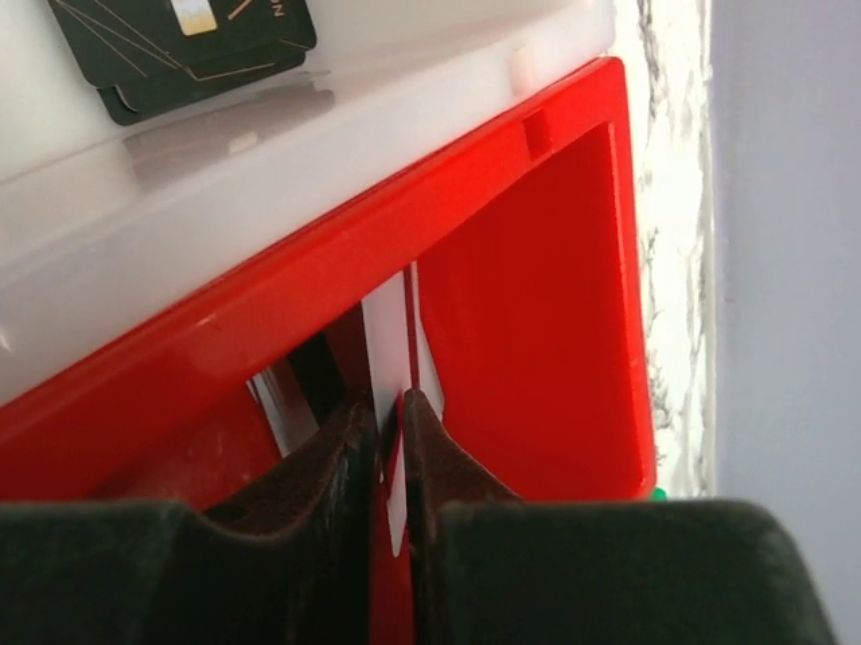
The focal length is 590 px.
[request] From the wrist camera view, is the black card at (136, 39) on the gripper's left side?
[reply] Yes
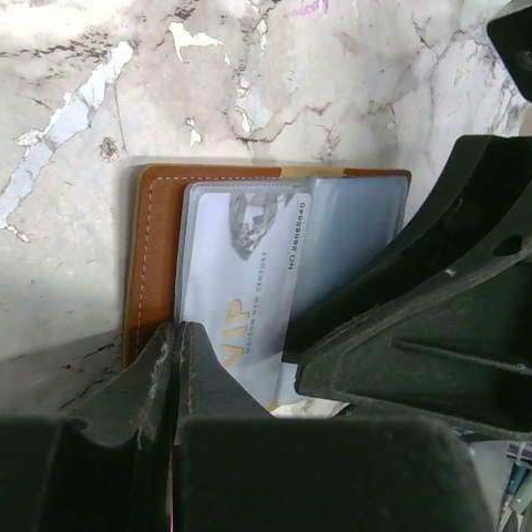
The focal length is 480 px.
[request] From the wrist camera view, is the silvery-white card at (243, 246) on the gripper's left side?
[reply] No
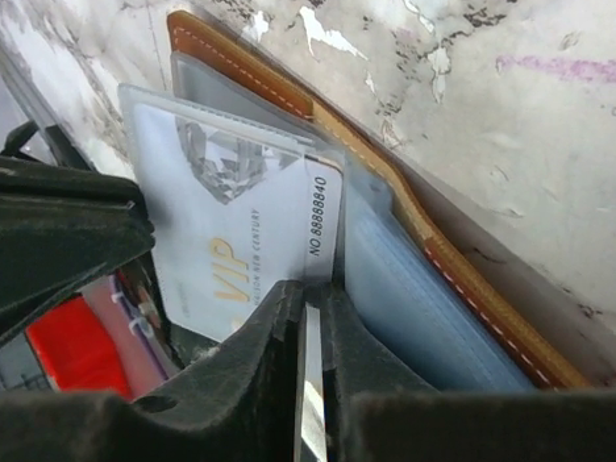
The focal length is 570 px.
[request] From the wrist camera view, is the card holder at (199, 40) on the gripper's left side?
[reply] Yes
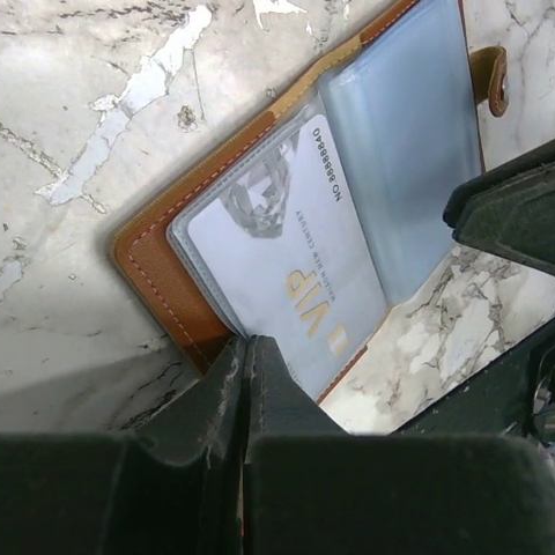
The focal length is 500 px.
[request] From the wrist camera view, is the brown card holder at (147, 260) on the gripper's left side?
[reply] Yes
